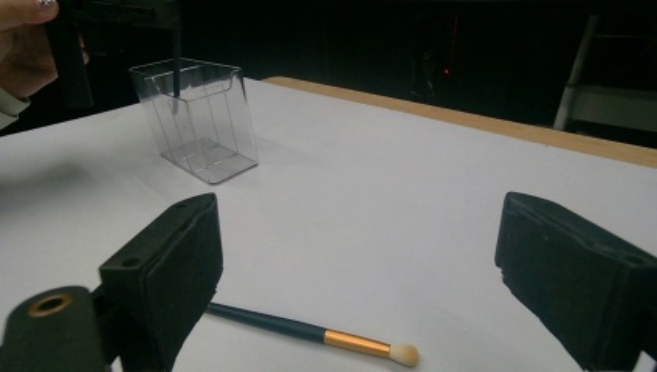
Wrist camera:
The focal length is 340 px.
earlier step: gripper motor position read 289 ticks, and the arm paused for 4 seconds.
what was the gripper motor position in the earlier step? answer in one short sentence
the gripper motor position was 289 ticks.
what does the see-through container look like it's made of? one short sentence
it looks like it's made of clear plastic.
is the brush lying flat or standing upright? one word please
flat
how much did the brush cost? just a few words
can't tell from the photo
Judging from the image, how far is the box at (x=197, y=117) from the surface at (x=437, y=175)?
Approximately 229 mm.
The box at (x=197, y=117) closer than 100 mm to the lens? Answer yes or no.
No.
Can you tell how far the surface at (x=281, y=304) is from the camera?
Approximately 207 mm.
